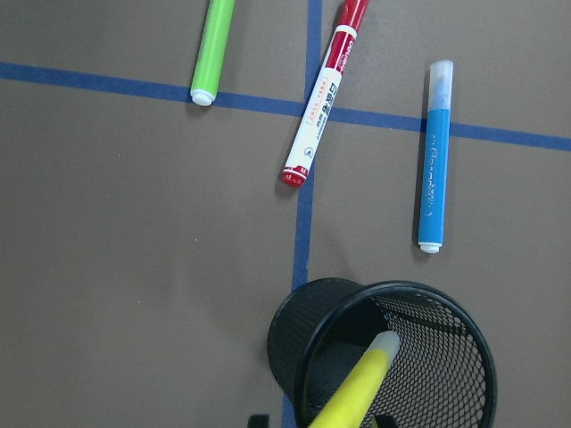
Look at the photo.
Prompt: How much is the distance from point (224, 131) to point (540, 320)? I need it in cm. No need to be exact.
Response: It comes to 26 centimetres.

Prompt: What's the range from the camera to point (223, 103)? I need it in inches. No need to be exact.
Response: About 11 inches.

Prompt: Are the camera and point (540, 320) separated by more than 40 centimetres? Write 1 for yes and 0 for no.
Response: 0

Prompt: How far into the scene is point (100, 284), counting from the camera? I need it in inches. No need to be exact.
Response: It's roughly 10 inches from the lens.

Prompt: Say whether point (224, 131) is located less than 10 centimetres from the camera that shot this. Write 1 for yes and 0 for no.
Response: 0

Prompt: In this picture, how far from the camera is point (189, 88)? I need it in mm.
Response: It's roughly 264 millimetres from the lens.

